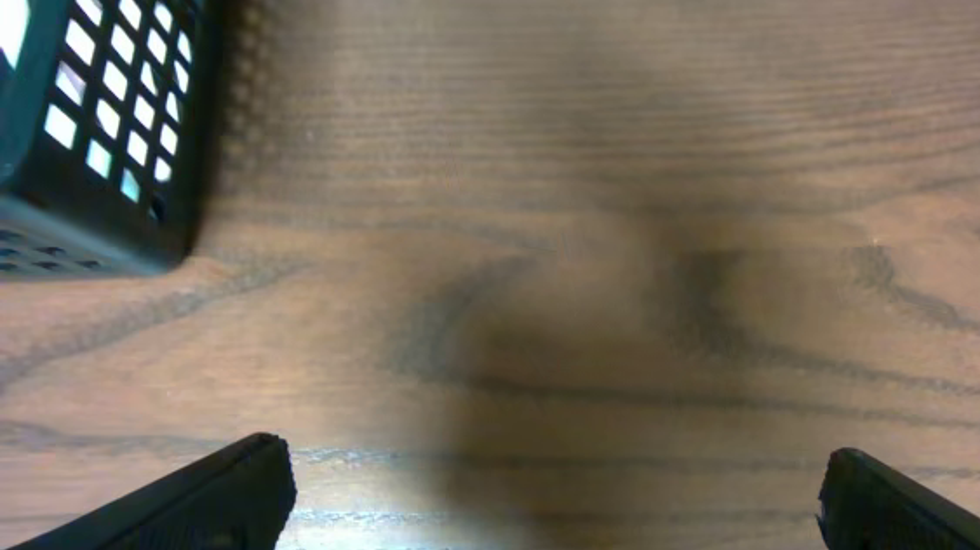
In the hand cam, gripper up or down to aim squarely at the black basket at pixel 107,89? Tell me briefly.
Direction: up.

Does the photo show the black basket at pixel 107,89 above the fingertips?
Yes.

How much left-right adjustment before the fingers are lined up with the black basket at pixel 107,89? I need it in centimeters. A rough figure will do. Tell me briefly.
Probably 12 cm to the left.

